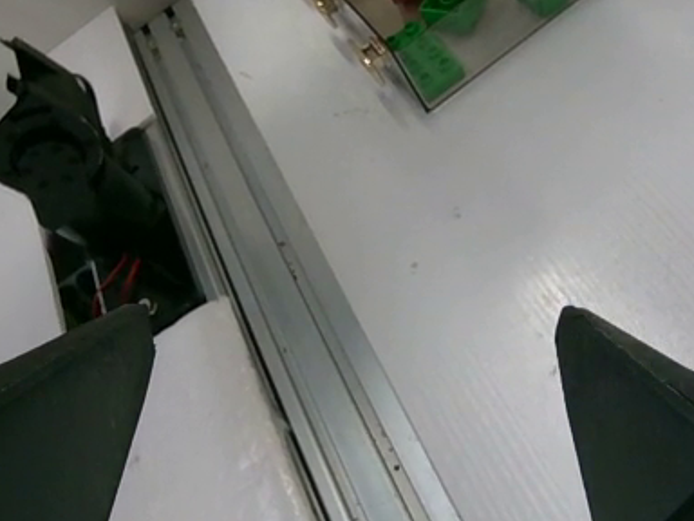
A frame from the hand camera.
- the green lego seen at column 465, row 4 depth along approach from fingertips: 0.297 m
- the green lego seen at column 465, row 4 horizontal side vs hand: right
